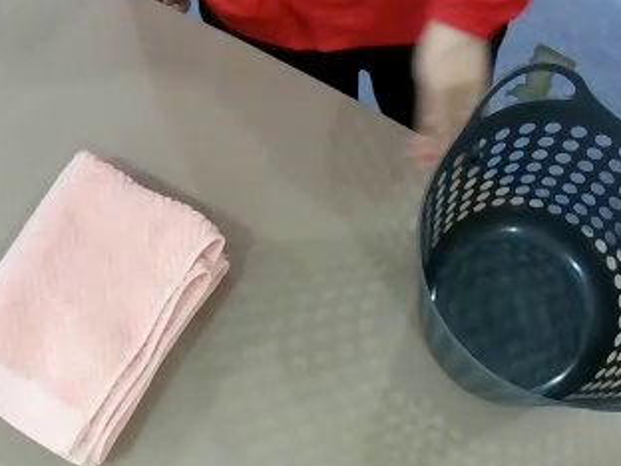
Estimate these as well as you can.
need distance the spot at pixel (x=424, y=341) to the spot at pixel (x=263, y=30)
Report lengths in millimeters.
417 mm
need distance the spot at pixel (x=578, y=192) to the spot at pixel (x=255, y=323)
Report lengths in millimeters.
337 mm
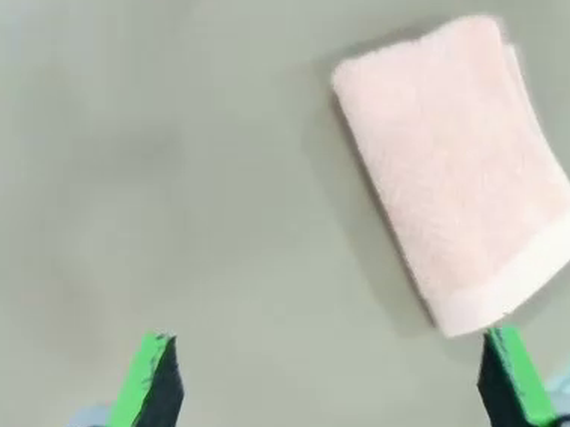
need distance the spot at pixel (x=124, y=66) to the spot at pixel (x=151, y=366)
Report lengths in millimeters.
362 mm
need distance the spot at pixel (x=349, y=265) to the spot at pixel (x=530, y=119)
Report lengths in millimeters.
236 mm
